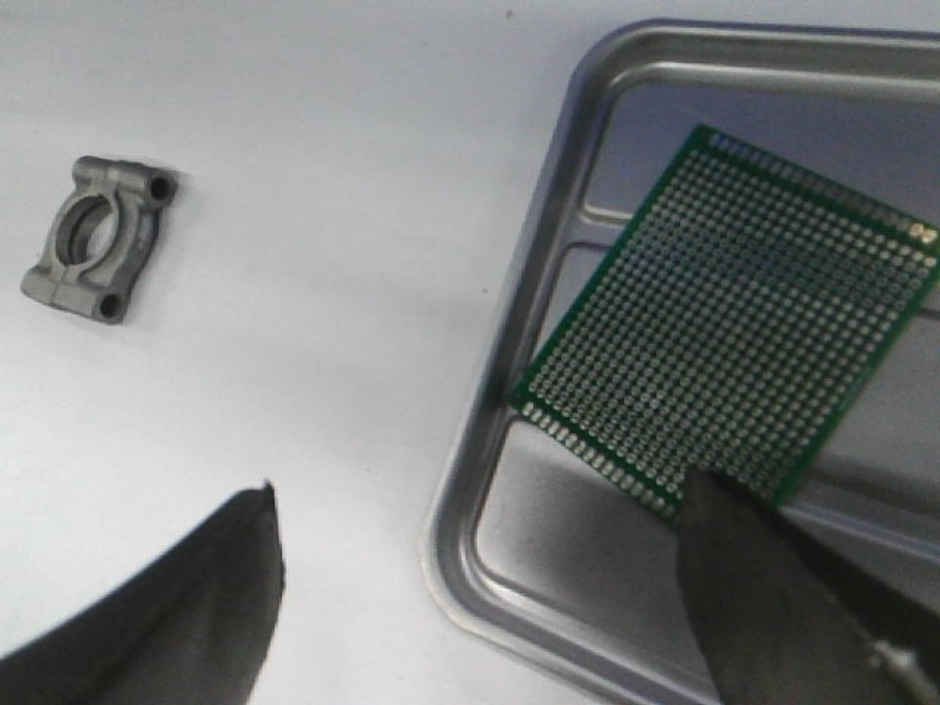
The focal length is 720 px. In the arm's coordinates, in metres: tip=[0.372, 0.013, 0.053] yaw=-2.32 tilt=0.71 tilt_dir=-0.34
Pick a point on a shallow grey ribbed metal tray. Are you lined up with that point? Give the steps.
Shallow grey ribbed metal tray: at (547, 561)
Spot straight below the gripper: (557, 536)
Gap right in the picture ≈ -0.003 m
Gap up in the picture ≈ -0.006 m
Picture right, in the arm's axes = (cos(yaw), sin(yaw)) = (cos(-2.32), sin(-2.32)) = (-0.681, -0.732)
Picture up, in the arm's axes = (-sin(yaw), cos(yaw)) = (0.732, -0.681)
Move = gap right * picture right + gap up * picture up = -0.003 * (-0.681, -0.732) + (-0.006) * (0.732, -0.681) = (-0.002, 0.006) m
Goal = tip + move = (0.372, 0.013) + (-0.002, 0.006) = (0.370, 0.019) m
Length of the move = sqrt((-0.002)^2 + 0.006^2) = 0.006 m
Lined up (within 0.02 m)? 0.006 < 0.02, so yes
